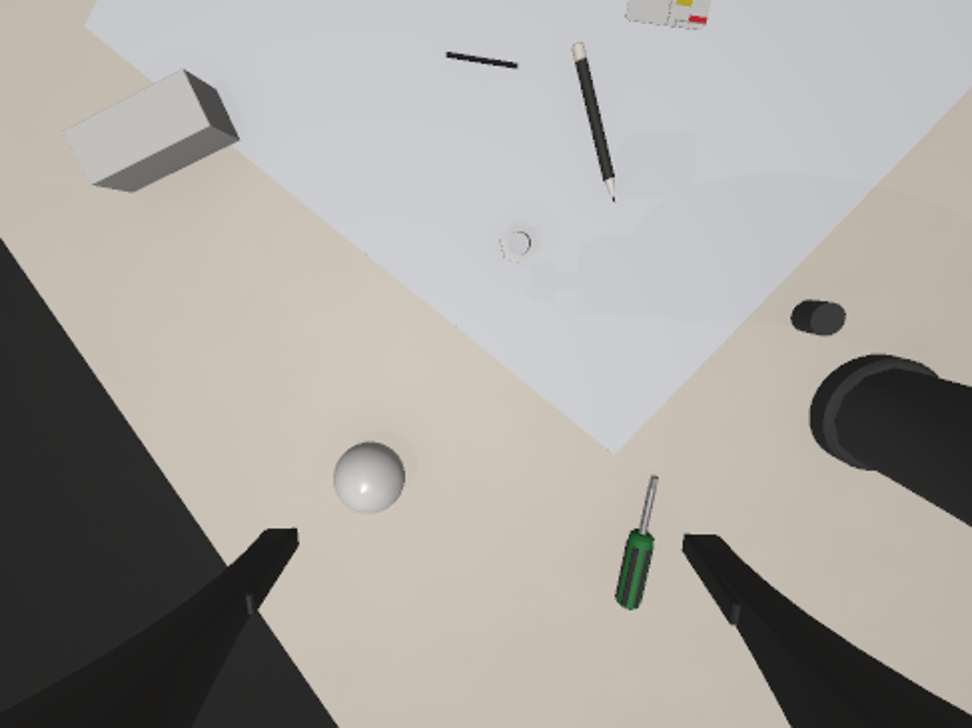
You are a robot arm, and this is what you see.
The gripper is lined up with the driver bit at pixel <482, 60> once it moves 0in left and 7in up.
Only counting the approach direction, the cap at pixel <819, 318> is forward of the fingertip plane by 11in.
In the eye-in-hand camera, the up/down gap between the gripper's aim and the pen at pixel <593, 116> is 6in up.
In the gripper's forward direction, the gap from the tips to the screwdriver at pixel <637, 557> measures 11in.
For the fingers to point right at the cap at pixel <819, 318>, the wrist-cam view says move up.
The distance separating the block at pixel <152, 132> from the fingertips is 14in.
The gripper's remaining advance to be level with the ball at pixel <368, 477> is 10in.
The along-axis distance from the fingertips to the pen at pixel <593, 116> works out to 12in.
